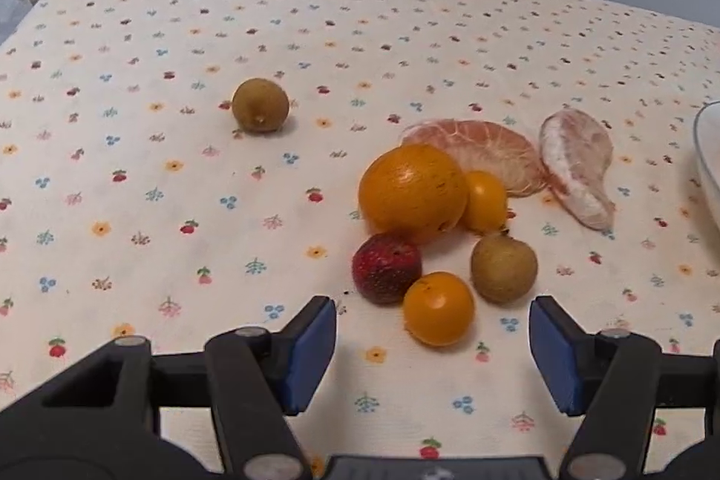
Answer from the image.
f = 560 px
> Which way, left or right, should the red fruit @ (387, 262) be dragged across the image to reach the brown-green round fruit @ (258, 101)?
left
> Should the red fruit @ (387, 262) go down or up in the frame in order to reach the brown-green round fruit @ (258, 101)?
up
